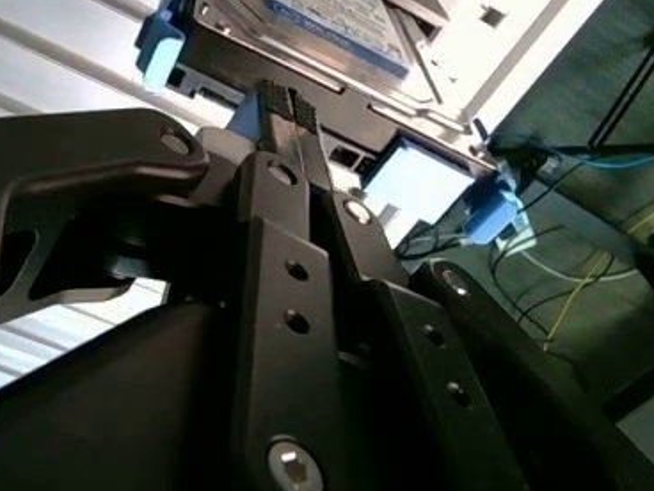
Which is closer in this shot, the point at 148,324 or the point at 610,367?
the point at 148,324

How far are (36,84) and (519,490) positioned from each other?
33.1cm

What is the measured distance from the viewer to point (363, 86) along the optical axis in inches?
7.96

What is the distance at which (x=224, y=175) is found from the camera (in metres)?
0.122

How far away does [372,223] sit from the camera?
0.427 ft

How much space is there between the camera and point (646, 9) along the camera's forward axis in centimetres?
124.8

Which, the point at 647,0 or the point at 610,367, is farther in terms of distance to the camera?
the point at 610,367

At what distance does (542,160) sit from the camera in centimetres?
135.5

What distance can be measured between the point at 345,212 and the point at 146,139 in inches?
1.52

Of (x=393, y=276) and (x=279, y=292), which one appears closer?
(x=279, y=292)

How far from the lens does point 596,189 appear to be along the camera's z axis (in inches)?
56.85

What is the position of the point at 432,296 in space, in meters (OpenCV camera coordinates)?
(0.017, 0.008, 0.121)

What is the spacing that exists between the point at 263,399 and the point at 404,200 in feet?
0.490

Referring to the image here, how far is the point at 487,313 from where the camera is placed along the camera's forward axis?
0.120 m

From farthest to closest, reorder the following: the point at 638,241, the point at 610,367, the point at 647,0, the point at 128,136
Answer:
the point at 610,367
the point at 638,241
the point at 647,0
the point at 128,136

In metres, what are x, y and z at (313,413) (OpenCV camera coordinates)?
(-0.002, 0.017, 0.075)

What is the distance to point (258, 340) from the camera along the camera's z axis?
80mm

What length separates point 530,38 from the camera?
36.0cm

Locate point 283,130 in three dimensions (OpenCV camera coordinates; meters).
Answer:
(-0.009, -0.024, 0.146)

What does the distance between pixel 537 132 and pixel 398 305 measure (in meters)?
1.352

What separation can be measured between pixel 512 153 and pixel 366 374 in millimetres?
1350

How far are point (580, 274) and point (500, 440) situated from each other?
160.1 cm

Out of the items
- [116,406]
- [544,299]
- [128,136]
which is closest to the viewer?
[116,406]
